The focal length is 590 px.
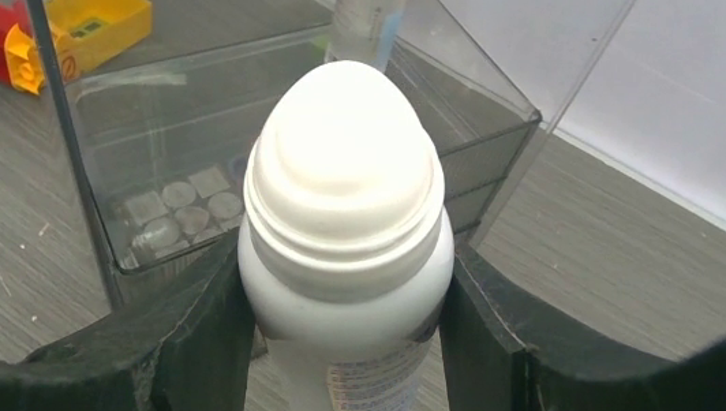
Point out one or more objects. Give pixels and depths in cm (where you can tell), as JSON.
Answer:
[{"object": "square-pan palette", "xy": [183, 204]}, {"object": "domed cap", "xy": [344, 183], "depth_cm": 9.4}]

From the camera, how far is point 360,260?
98 mm

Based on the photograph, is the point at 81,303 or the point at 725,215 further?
the point at 725,215

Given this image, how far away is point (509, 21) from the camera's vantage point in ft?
1.834

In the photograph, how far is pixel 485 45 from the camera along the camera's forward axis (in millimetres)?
586

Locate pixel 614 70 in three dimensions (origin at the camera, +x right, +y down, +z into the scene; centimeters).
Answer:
(23.0, -12.4, 53.4)

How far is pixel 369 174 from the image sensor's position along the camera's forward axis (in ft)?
0.310

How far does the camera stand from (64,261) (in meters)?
0.397

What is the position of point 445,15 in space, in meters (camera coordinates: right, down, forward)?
(0.053, -0.121, 0.371)

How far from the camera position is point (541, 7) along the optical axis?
534 mm

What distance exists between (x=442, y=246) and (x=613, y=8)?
47.2 cm

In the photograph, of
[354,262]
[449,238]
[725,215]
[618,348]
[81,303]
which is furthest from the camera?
[725,215]

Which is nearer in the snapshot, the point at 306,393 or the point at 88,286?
the point at 306,393

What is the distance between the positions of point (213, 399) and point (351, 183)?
43 mm

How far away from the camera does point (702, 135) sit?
1.732 ft

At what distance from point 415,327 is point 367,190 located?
3.4cm

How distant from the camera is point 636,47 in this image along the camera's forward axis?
1.675ft

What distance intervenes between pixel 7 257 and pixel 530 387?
41.0 centimetres
